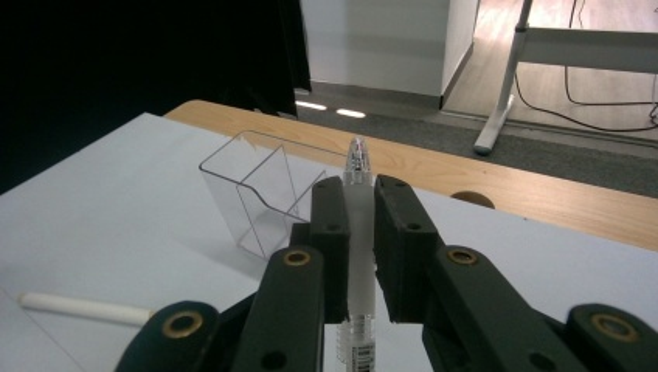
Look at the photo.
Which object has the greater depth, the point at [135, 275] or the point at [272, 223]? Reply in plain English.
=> Farther: the point at [135, 275]
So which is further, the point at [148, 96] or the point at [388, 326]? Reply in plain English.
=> The point at [148, 96] is further away.
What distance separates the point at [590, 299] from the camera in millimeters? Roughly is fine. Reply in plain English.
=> Roughly 254 mm.
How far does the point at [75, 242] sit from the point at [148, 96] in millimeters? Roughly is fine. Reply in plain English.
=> I'd say 883 mm.
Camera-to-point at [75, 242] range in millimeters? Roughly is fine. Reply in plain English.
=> About 365 mm from the camera.
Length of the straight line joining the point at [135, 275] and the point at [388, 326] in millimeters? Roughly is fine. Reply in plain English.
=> About 241 mm apart.
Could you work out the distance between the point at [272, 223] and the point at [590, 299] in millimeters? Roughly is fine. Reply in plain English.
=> Around 250 mm, point to point.
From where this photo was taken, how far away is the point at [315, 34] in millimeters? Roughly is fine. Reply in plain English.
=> Somewhere near 1716 mm.
